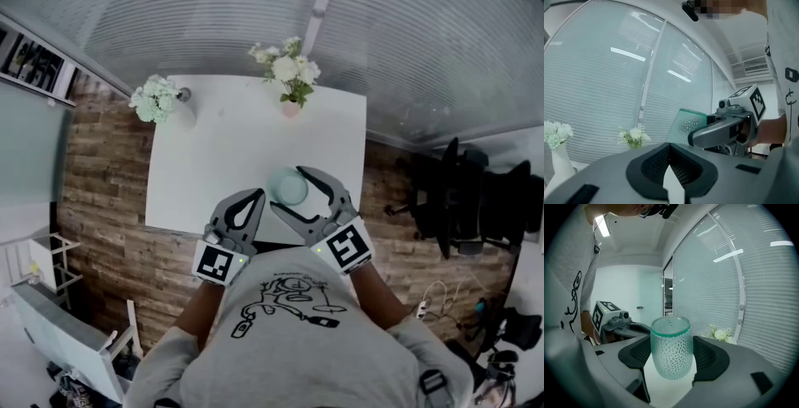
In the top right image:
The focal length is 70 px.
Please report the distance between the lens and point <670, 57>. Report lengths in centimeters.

77.2 cm

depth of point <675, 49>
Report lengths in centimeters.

83.1 cm

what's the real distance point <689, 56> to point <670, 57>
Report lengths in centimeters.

35.6 cm

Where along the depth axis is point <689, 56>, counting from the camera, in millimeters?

961 mm

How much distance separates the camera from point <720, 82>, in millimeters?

1492 mm

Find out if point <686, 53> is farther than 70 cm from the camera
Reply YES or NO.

YES

